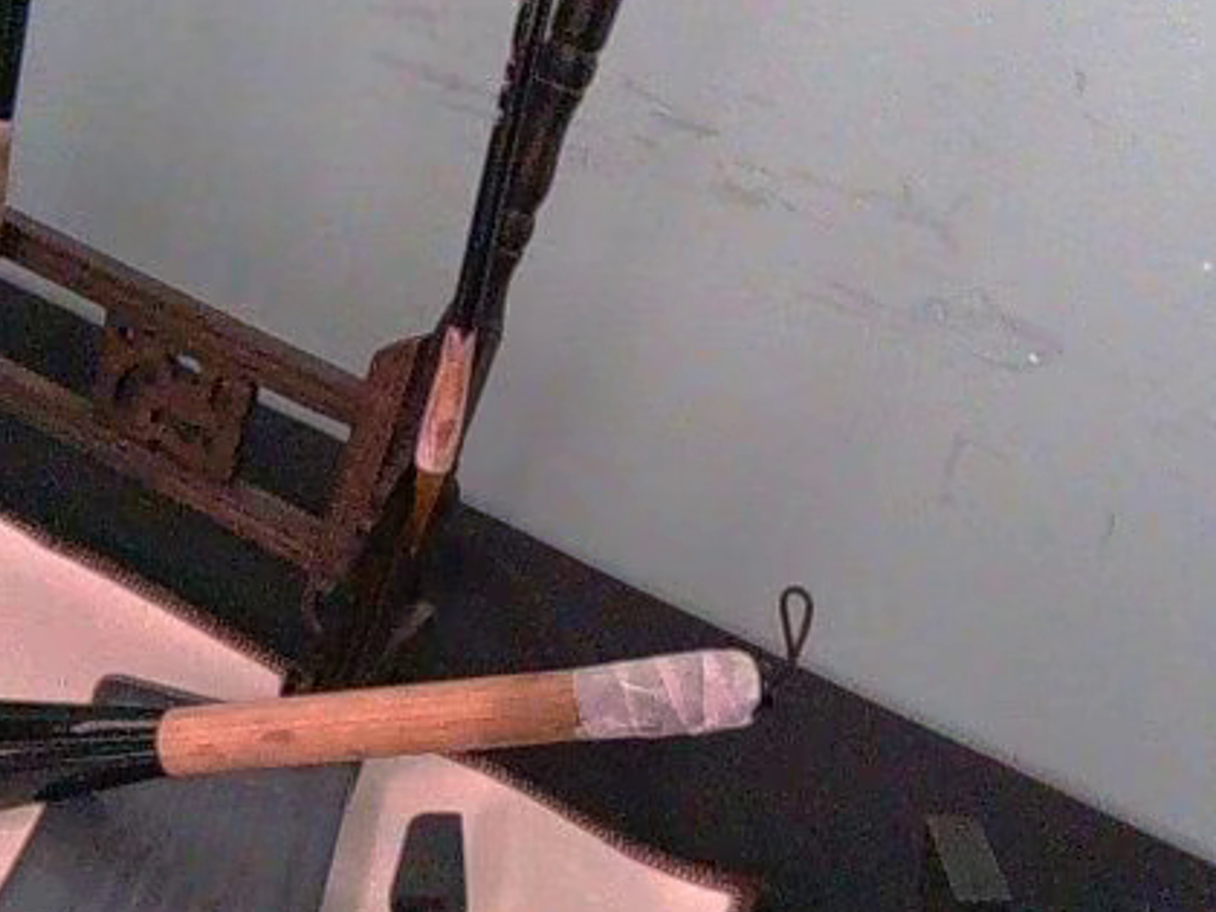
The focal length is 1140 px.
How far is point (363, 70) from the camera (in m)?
0.446
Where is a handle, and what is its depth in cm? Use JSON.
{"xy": [678, 693], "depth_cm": 20.5}
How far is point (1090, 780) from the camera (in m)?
0.467
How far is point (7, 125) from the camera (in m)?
0.298
